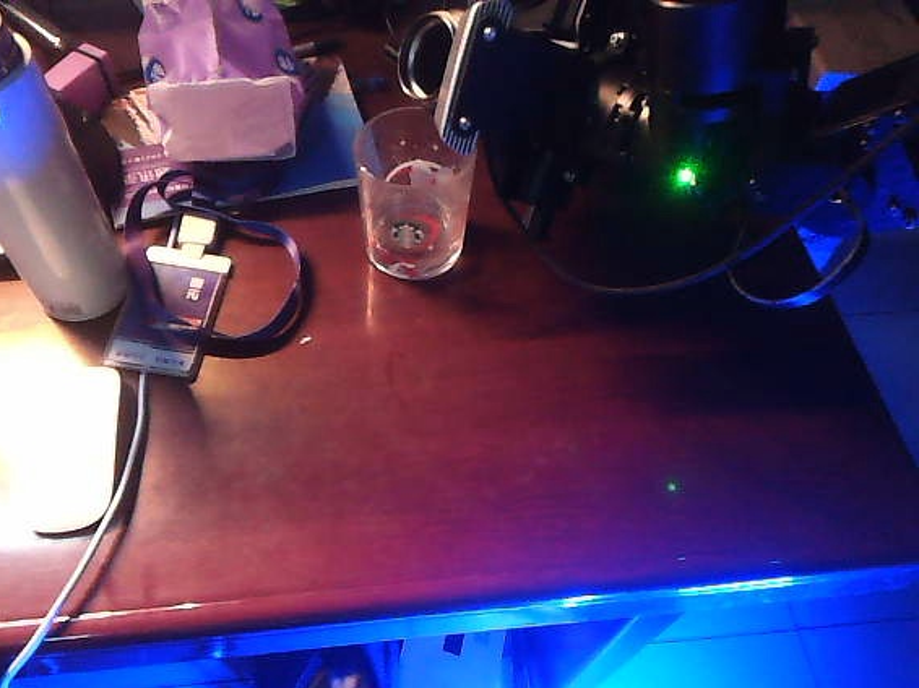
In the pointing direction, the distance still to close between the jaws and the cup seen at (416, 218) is 16.2 inches.
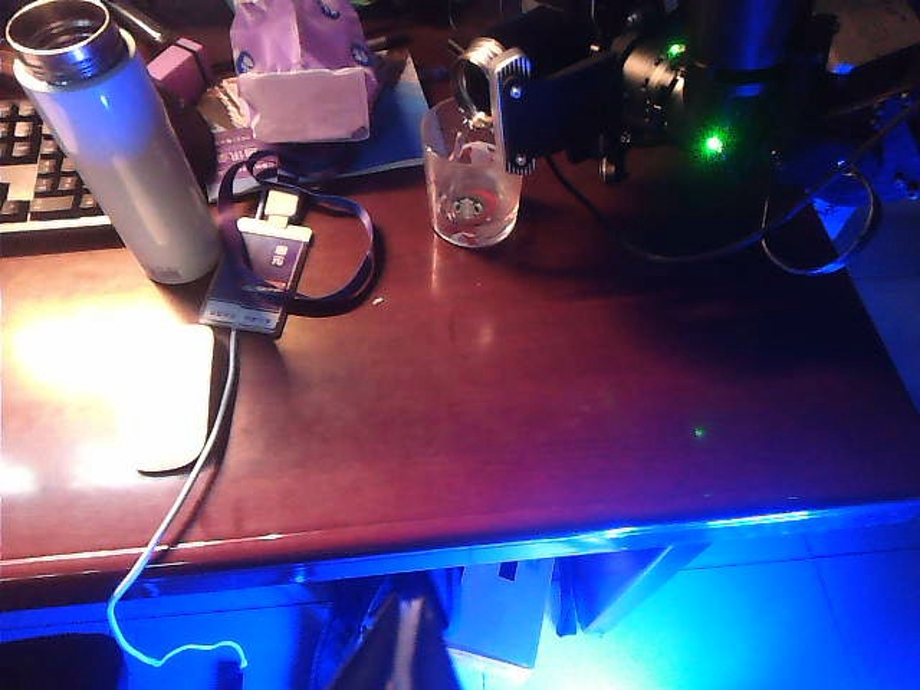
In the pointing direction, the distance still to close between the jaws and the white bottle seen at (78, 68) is 12.5 inches.
